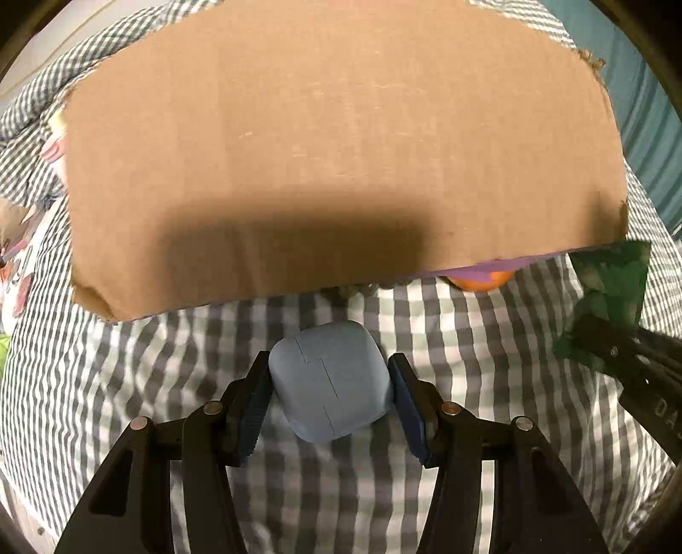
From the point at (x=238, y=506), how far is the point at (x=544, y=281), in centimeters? 23.7 cm
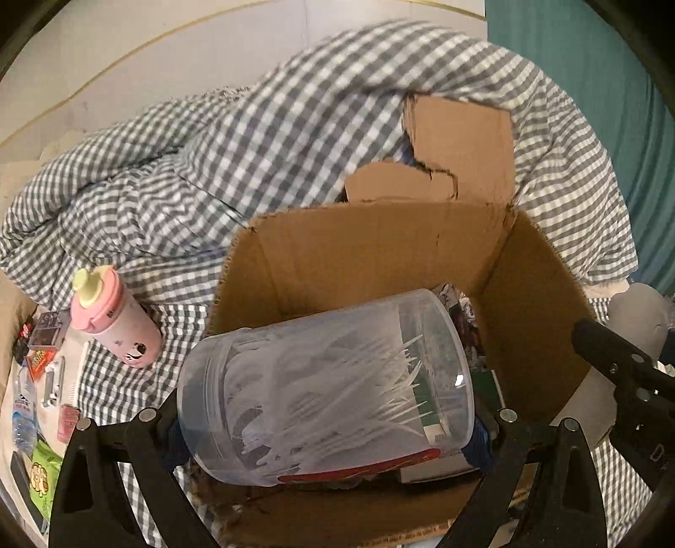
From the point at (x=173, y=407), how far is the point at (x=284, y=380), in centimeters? 4.3 cm
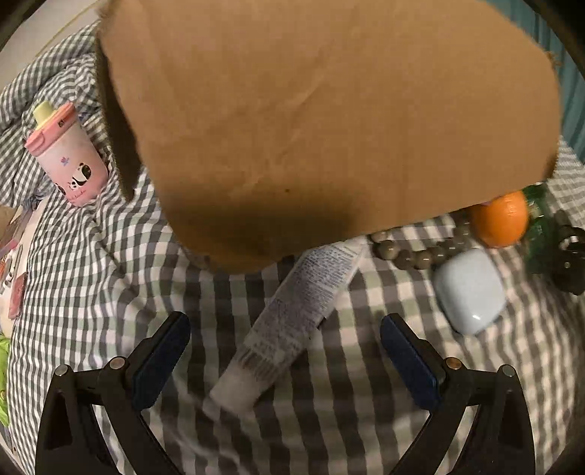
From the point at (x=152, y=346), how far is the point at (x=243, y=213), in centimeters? 6.4 cm
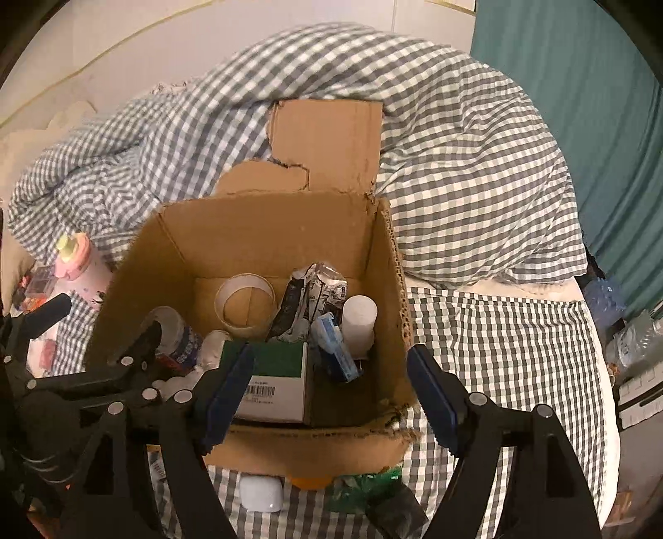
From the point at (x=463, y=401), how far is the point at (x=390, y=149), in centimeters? 23.5 cm
